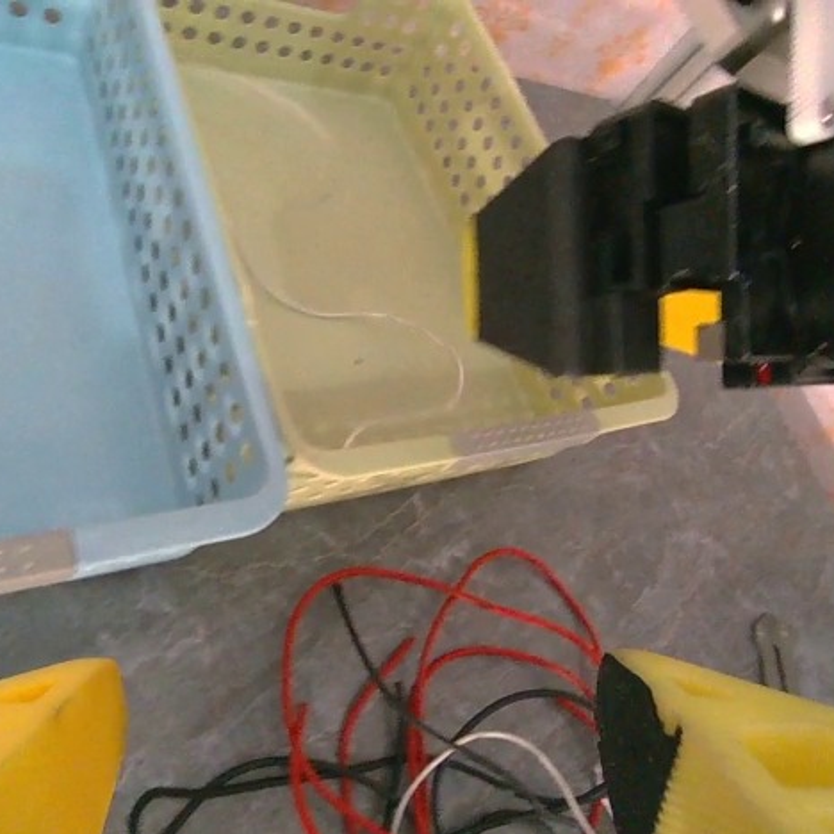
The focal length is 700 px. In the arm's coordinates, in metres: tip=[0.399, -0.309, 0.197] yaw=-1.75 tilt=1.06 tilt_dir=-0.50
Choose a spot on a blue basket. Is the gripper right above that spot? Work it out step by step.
Blue basket: at (27, 382)
Where the gripper would land: (100, 774)
Error right in the picture ≈ -0.052 m
Error up in the picture ≈ 0.137 m
Picture right, in the arm's axes = (cos(yaw), sin(yaw)) = (cos(-1.75), sin(-1.75)) = (-0.178, -0.984)
Picture up, in the arm's axes = (-sin(yaw), cos(yaw)) = (0.984, -0.178)
Move = error right × picture right + error up × picture up = -0.052 × (-0.178, -0.984) + 0.137 × (0.984, -0.178) = (0.144, 0.027) m
Target = tip + move = (0.399, -0.309) + (0.144, 0.027) = (0.543, -0.282) m
Length of the move = √(0.144² + 0.027²) = 0.147 m
Lined up (within 0.02 m)? 0.147 ≥ 0.02, so no
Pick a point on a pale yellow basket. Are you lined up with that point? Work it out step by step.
Pale yellow basket: at (364, 125)
Where the gripper would land: (100, 774)
Error right in the picture ≈ 0.096 m
Error up in the picture ≈ 0.375 m
Picture right, in the arm's axes = (cos(yaw), sin(yaw)) = (cos(-1.75), sin(-1.75)) = (-0.178, -0.984)
Picture up, in the arm's axes = (-sin(yaw), cos(yaw)) = (0.984, -0.178)
Move = error right × picture right + error up × picture up = 0.096 × (-0.178, -0.984) + 0.375 × (0.984, -0.178) = (0.352, -0.161) m
Target = tip + move = (0.399, -0.309) + (0.352, -0.161) = (0.751, -0.470) m
Length of the move = √(0.352² + (-0.161)²) = 0.387 m
Lined up (within 0.02 m)? 0.387 ≥ 0.02, so no
